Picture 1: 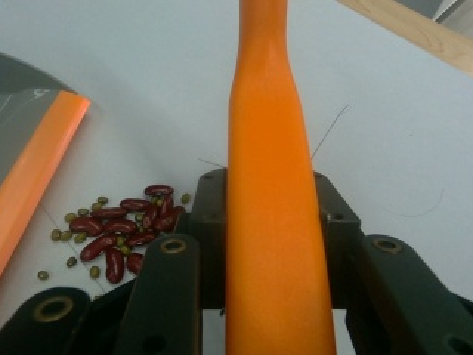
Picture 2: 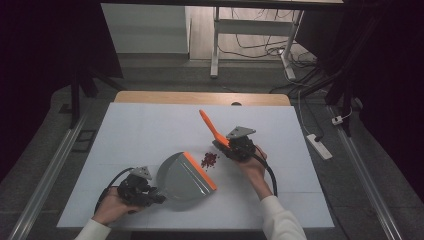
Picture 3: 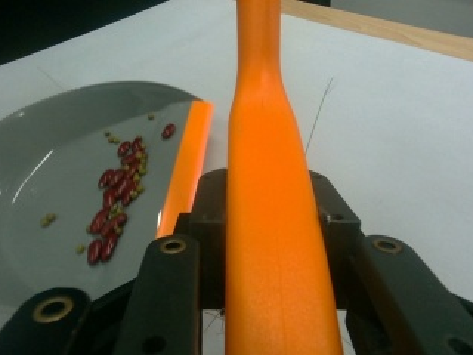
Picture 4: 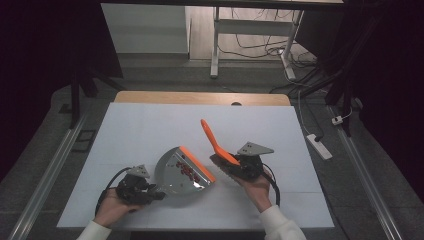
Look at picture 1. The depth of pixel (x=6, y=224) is 14.1 cm.
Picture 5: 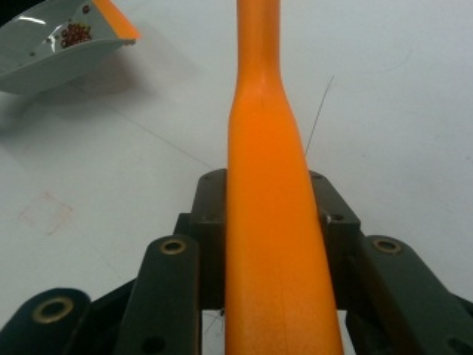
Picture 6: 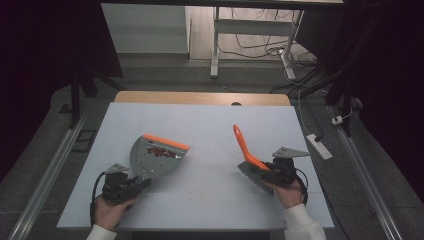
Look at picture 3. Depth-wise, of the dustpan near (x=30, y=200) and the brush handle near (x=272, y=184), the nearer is the brush handle.
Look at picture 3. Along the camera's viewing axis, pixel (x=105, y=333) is 6.2 cm out.
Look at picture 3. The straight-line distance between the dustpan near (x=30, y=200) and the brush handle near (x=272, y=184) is 22.0 cm.
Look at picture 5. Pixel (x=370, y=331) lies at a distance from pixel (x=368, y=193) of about 13.3 cm.
